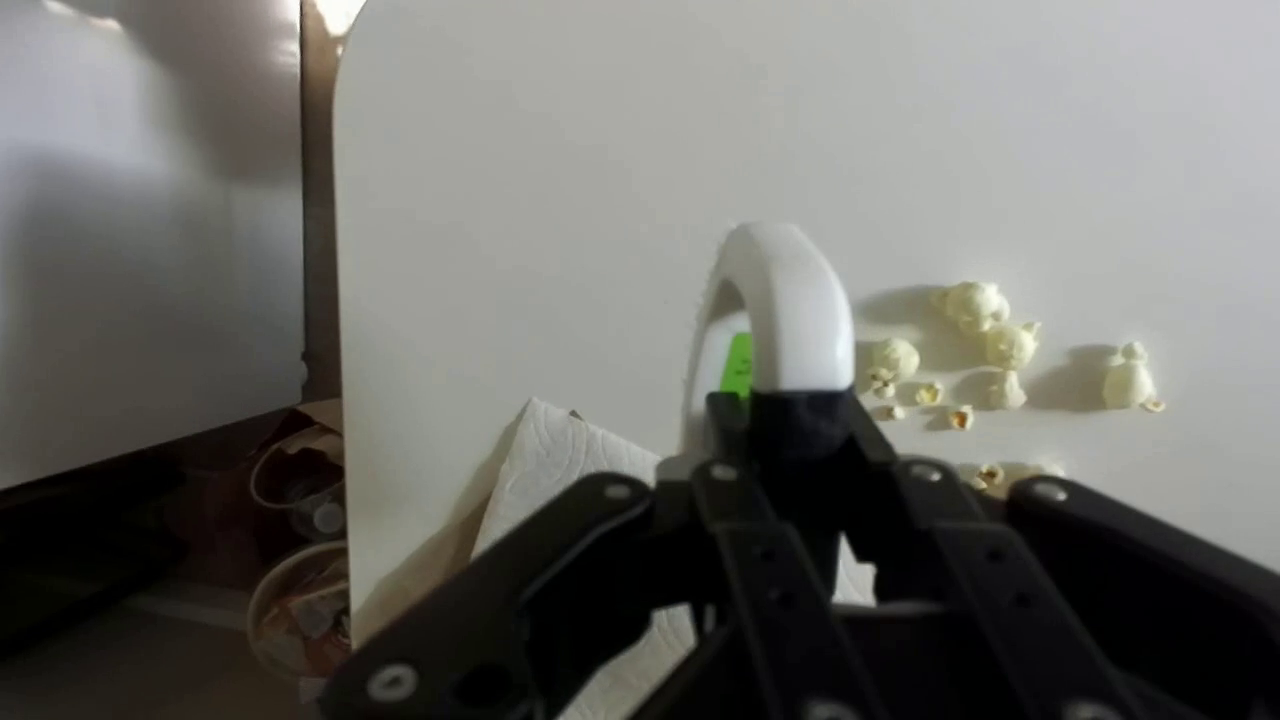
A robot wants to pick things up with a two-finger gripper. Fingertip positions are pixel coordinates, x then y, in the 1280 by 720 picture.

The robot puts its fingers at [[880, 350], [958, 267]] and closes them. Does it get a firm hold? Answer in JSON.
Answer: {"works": false, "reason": "slips"}

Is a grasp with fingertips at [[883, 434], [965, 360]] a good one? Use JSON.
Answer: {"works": false, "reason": "misses"}

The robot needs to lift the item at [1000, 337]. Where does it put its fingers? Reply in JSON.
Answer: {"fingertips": [[950, 362], [1038, 280]]}

